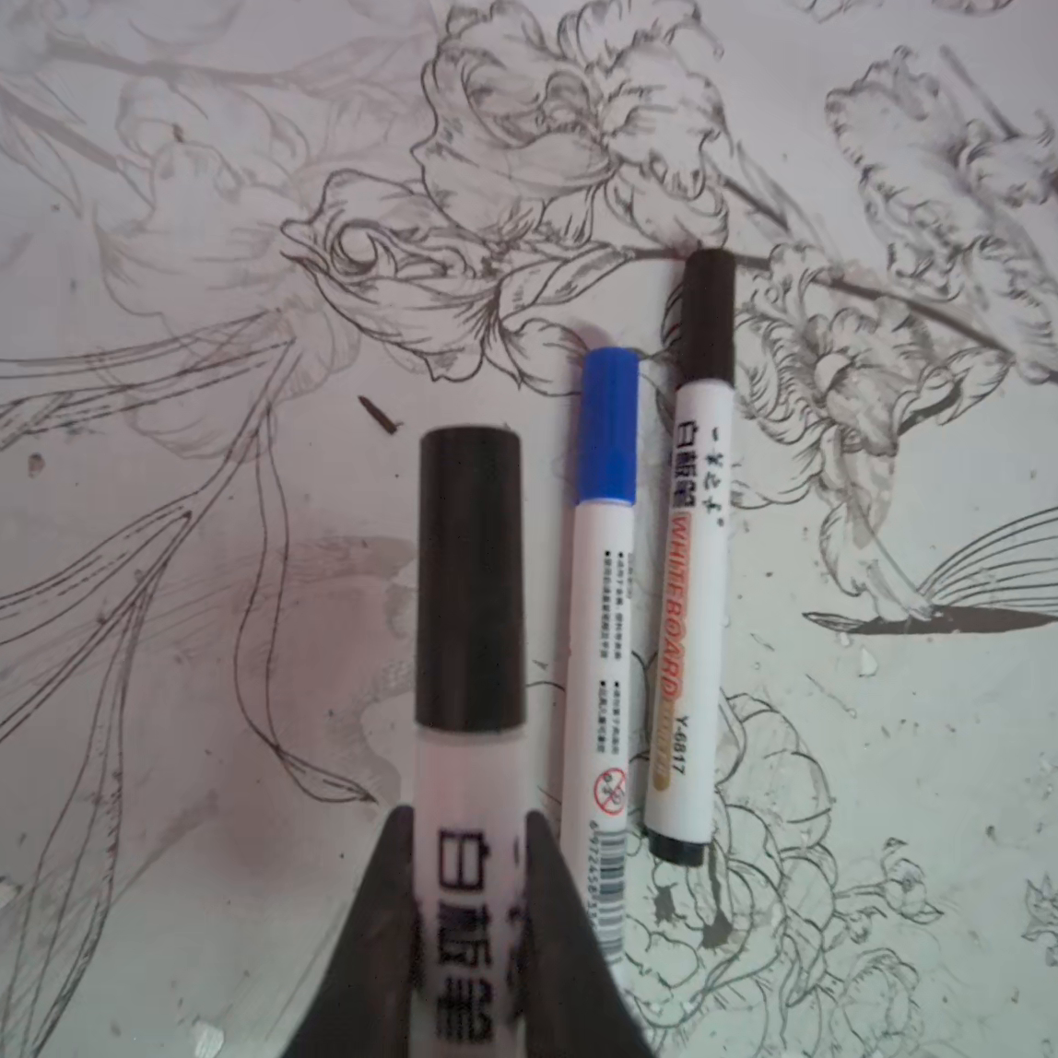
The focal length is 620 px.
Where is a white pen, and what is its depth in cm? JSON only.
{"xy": [594, 745], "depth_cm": 13.1}
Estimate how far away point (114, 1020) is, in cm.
11.1
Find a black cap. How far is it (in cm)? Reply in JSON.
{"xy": [453, 461], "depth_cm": 7.4}
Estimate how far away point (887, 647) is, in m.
0.172
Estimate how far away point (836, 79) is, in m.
0.197
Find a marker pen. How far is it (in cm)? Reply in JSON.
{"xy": [687, 695], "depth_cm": 13.9}
